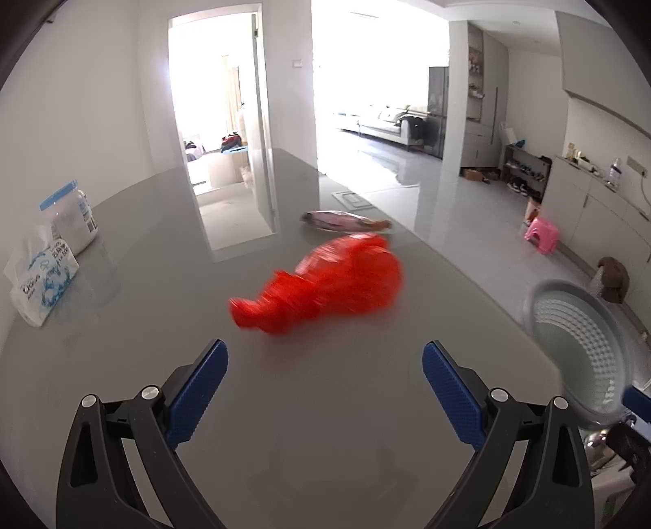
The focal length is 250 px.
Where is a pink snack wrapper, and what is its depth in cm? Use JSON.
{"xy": [346, 221], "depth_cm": 32.9}
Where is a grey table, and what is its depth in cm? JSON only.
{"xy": [284, 407], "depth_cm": 16.6}
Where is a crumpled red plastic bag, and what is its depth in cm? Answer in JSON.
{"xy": [325, 282], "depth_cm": 22.4}
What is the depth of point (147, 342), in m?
0.206
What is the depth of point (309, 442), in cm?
14.4
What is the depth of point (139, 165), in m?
1.436
